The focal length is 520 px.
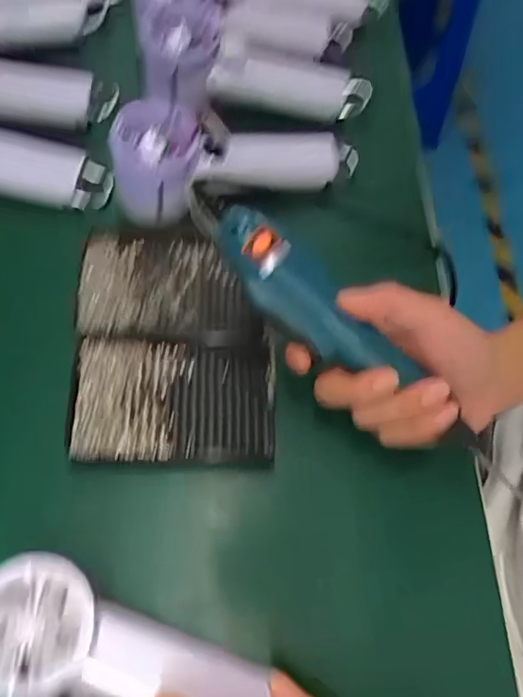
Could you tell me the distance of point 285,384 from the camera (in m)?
0.374

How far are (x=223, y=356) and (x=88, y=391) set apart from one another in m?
0.096

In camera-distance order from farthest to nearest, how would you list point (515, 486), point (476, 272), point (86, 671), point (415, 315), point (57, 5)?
point (476, 272) → point (57, 5) → point (515, 486) → point (415, 315) → point (86, 671)

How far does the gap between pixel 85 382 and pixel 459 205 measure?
3.934 ft

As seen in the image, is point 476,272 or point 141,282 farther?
point 476,272

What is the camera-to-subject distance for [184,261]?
1.348 ft

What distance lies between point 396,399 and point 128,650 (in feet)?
0.673

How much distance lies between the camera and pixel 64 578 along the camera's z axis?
26.3 centimetres

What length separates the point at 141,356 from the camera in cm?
36.8

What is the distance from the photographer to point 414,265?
0.447 m

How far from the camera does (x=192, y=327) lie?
1.242ft

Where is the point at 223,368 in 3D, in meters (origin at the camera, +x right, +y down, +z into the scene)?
(-0.028, 0.015, 0.367)

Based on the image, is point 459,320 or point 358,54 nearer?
point 459,320

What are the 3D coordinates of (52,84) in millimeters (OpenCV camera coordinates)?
(-181, -225, 467)

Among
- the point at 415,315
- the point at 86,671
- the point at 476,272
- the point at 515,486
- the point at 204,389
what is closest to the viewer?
the point at 86,671

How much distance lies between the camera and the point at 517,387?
0.347 meters

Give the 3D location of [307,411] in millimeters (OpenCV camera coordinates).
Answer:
(33, 47, 380)

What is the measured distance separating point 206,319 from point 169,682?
9.16 inches

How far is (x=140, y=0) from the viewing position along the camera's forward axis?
0.490 m

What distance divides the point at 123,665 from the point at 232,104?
443 millimetres

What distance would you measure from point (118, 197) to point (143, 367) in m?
0.152

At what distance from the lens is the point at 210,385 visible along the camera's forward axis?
1.192 ft

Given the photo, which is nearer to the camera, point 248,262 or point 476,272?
point 248,262
